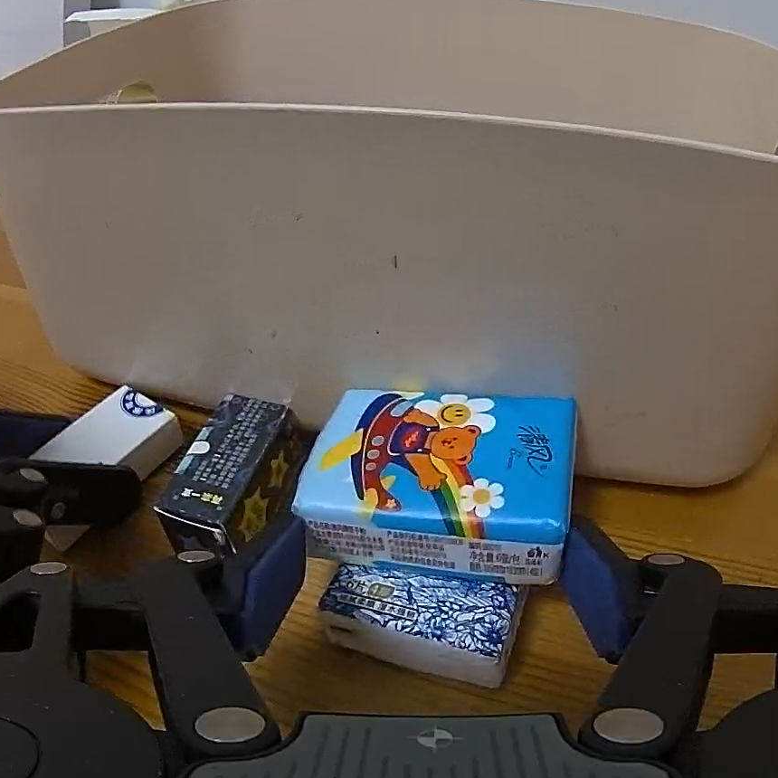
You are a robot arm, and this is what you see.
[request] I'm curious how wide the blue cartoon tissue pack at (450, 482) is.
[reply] 6.4 centimetres
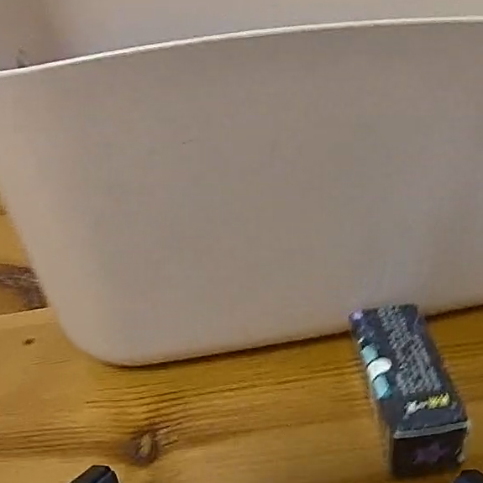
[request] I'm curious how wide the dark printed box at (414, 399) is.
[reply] 2.4 centimetres
